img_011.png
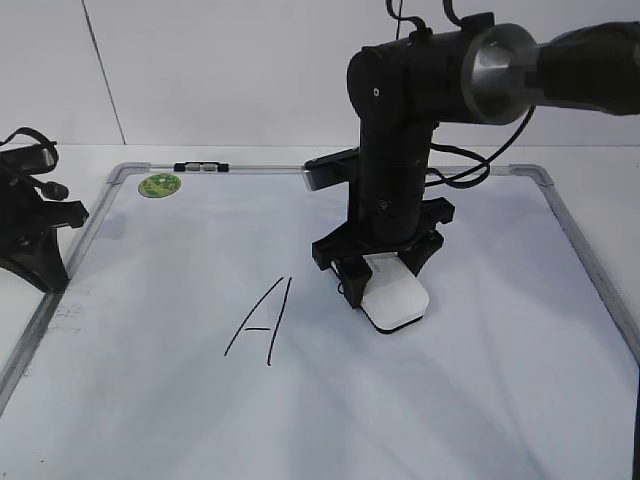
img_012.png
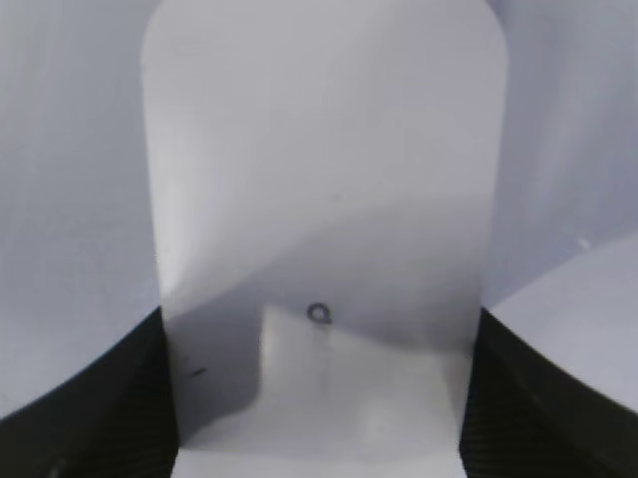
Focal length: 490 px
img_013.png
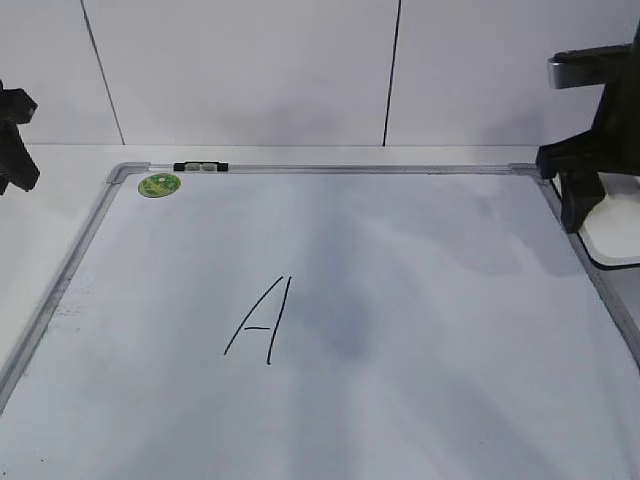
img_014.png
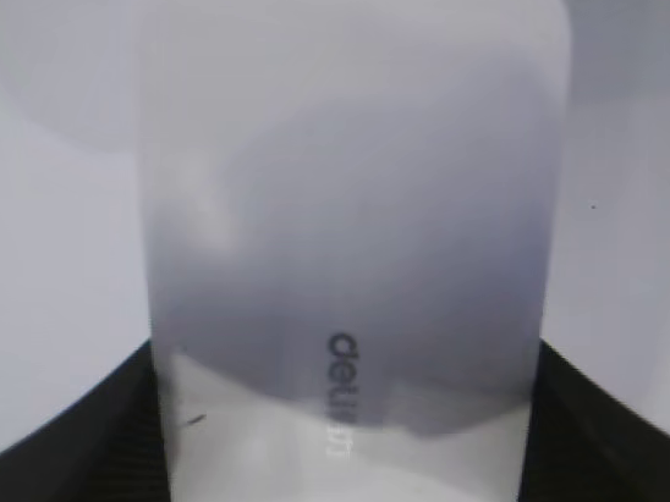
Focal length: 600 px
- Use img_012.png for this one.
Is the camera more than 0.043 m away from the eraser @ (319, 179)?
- Yes.
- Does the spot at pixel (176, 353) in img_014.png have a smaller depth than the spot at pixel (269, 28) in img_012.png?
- No.
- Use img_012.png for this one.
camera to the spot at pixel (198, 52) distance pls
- 0.081 m.
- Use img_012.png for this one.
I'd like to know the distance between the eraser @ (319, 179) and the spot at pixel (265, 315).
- 0.028 m.
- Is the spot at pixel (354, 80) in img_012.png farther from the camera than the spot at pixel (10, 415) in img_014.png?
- No.
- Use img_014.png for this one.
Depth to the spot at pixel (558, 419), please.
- 0.087 m.
